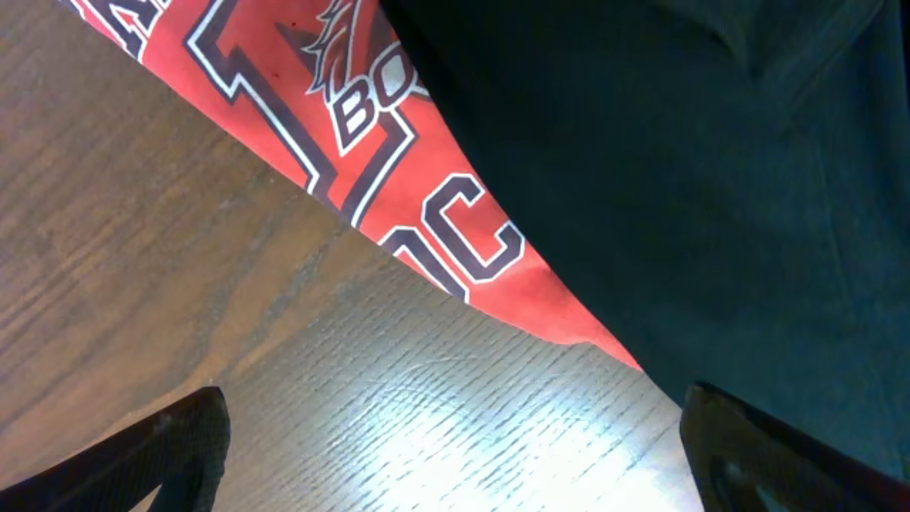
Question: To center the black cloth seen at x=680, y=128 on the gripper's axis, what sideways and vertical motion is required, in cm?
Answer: right by 9.9 cm, then up by 3.8 cm

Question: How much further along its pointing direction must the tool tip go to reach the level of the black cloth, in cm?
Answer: about 13.3 cm

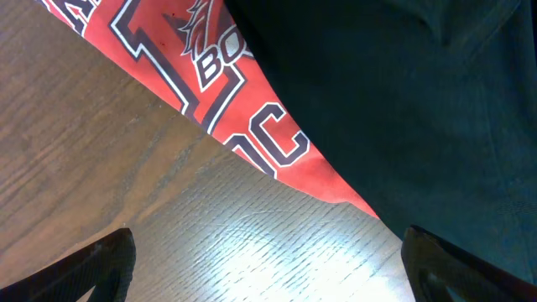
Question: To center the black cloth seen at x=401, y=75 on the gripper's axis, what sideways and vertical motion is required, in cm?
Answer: right by 9.9 cm, then up by 3.8 cm

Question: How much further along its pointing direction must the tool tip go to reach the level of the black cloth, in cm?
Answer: about 13.3 cm

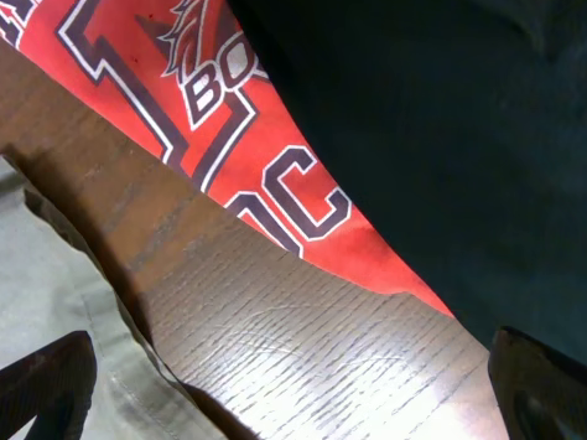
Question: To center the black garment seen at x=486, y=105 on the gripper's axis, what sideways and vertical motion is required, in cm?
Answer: right by 9.8 cm, then up by 3.8 cm

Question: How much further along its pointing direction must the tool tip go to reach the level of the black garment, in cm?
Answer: about 13.4 cm

